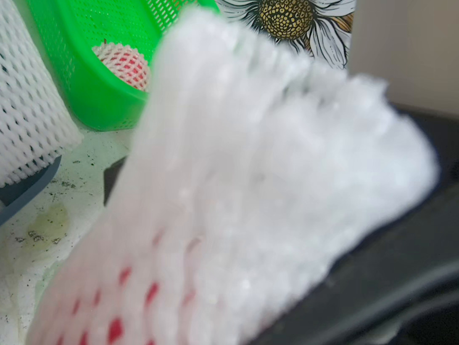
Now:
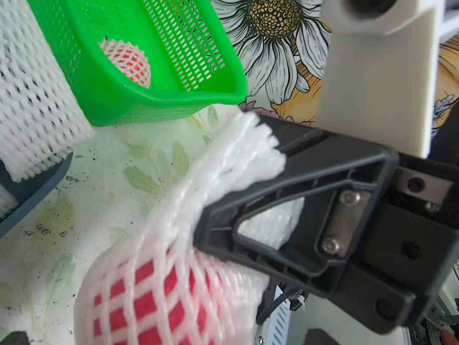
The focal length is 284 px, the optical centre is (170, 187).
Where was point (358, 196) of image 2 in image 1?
moved
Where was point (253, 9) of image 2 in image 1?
[264, 11]
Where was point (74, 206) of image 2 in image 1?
[69, 212]
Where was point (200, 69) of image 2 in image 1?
hidden
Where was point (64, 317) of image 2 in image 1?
hidden
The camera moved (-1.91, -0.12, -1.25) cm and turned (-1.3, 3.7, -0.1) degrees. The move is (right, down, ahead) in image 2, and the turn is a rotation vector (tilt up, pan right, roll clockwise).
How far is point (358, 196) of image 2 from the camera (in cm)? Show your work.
Same point in image 1: it moved, so can't triangulate
Depth by eye ~ 11.7 cm
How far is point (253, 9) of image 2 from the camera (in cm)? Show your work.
Same point in image 1: (264, 11)
Lens distortion: small, but non-square pixels can throw off triangulation
Depth by eye ~ 56.6 cm
